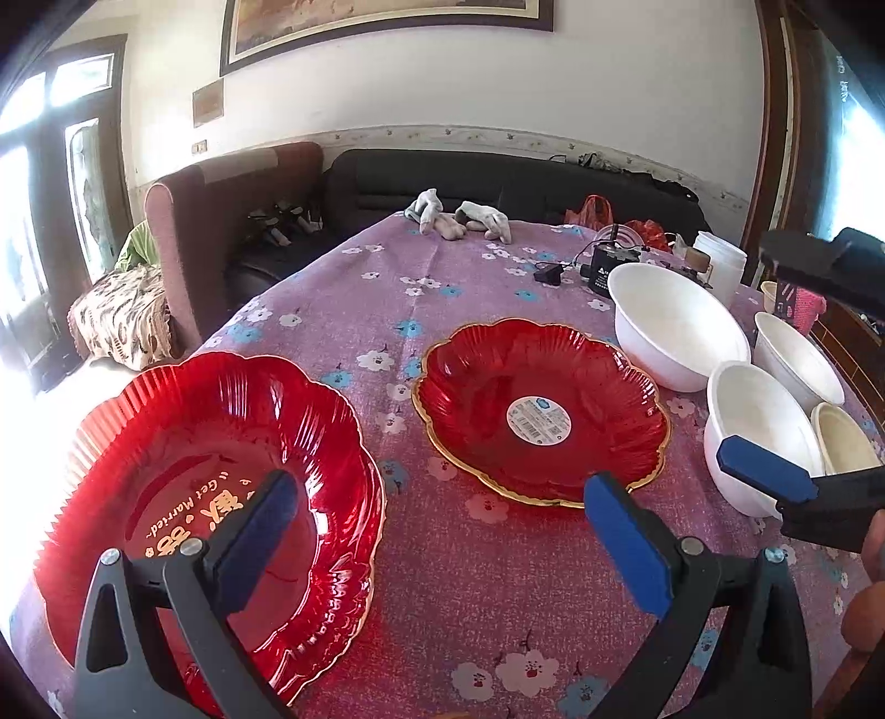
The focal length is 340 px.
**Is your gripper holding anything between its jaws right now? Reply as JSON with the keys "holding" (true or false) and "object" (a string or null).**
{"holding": false, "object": null}

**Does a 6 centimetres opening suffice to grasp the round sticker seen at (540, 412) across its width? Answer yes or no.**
Yes

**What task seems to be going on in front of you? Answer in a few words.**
Handling or arranging dishes on a table

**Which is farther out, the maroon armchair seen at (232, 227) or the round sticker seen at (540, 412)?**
The maroon armchair

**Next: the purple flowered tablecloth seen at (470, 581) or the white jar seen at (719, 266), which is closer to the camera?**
The purple flowered tablecloth

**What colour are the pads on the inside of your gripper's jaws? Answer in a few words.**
Dark blue

